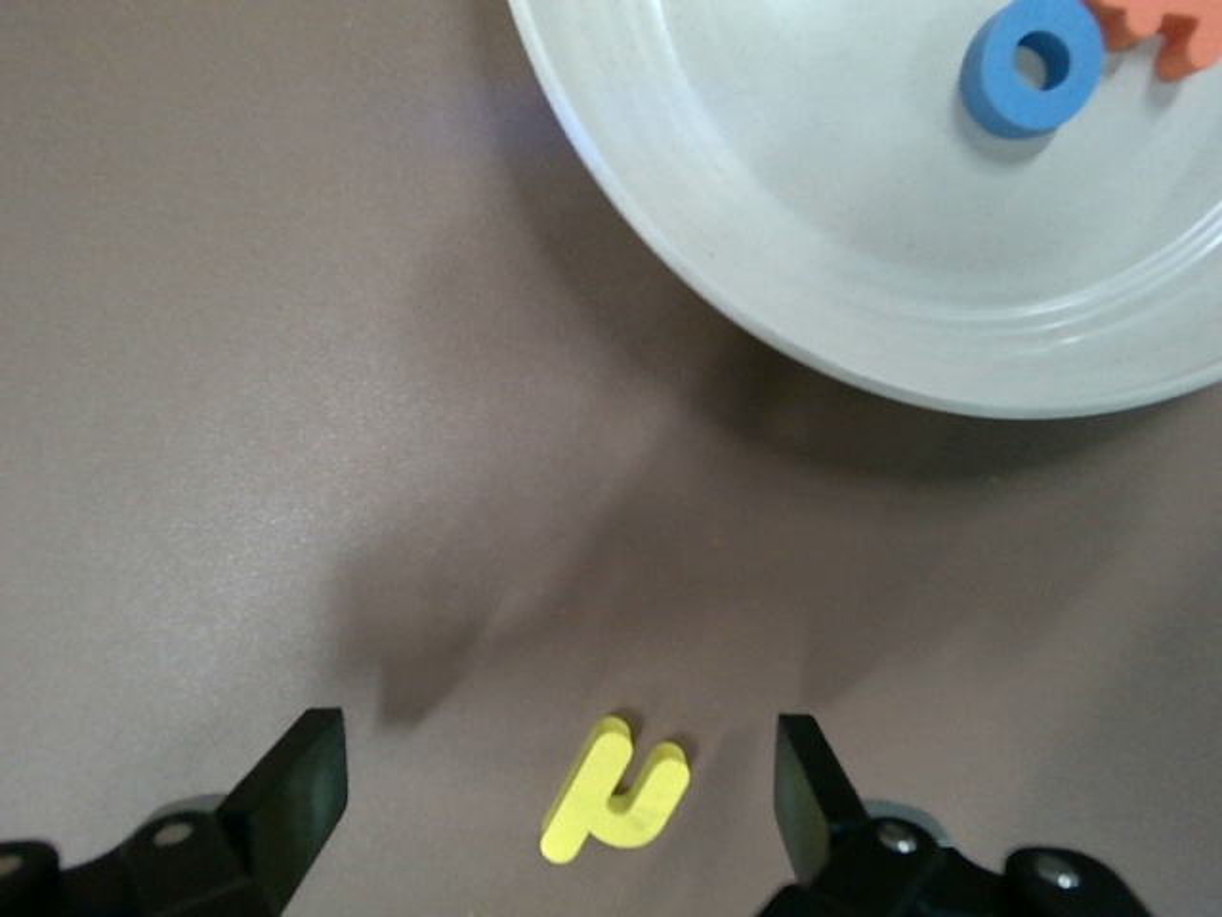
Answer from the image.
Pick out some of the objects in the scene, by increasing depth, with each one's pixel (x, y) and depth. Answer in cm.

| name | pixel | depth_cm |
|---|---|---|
| blue foam ring | [1066, 35] | 14.1 |
| white plate | [818, 170] | 14.8 |
| yellow foam letter | [589, 803] | 16.4 |

